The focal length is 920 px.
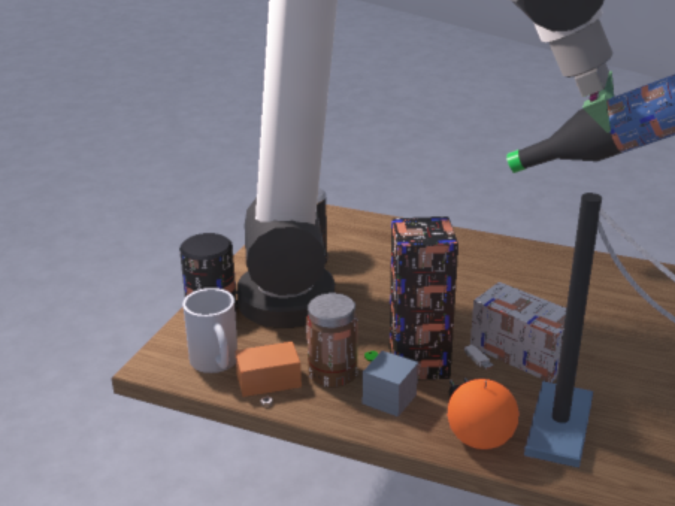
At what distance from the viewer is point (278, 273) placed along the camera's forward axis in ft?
4.123

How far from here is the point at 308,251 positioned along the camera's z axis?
4.082 feet

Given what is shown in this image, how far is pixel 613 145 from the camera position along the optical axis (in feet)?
4.066

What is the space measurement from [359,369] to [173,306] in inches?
56.73

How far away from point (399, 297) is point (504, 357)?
7.50 inches

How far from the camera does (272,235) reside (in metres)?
1.226

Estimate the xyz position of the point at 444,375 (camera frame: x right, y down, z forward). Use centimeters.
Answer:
(13.7, 15.7, 118.5)

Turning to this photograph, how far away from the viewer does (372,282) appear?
1396 millimetres

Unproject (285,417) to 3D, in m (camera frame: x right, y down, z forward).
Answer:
(-0.063, 0.201, 1.127)

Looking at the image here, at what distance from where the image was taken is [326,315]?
112.6 cm

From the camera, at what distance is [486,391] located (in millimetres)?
1047

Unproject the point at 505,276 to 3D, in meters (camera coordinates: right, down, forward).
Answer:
(0.255, 0.036, 1.406)

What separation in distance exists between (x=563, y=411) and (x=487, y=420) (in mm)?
109

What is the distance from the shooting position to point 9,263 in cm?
278.6

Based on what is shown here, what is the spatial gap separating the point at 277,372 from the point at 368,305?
0.235 meters

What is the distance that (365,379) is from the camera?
1.127 metres
